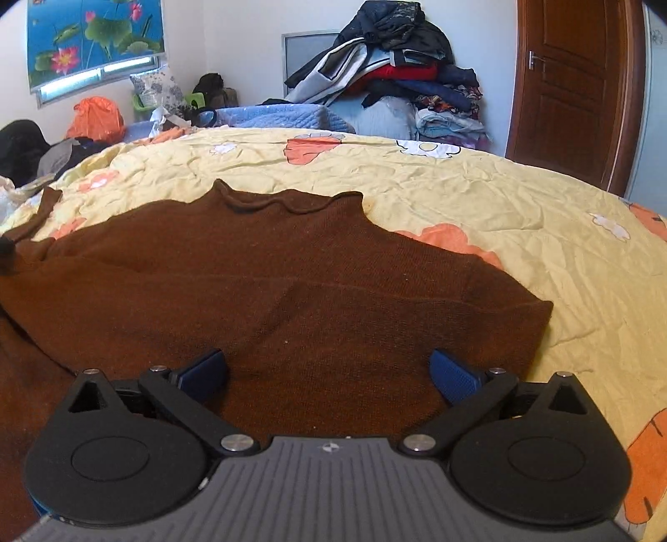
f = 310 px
Operator: In the actual world, point <162, 393> is how far from point <550, 80>?
Robot: Approx. 2453 mm
Operator: How far into the scene is point <374, 74>, counting from the camera?
Robot: Approx. 1475 mm
Operator: Which of point <485, 243> and point <162, 393> is at the greater distance from the camera?
Robot: Point <485, 243>
Operator: How far does point <281, 135> lie from the point of view of this shot?
Robot: Approx. 539 mm
Operator: depth of point <550, 80>
Robot: Approx. 1374 mm
Operator: how far between point <550, 370> and point <281, 135>
Robot: Approx. 562 mm
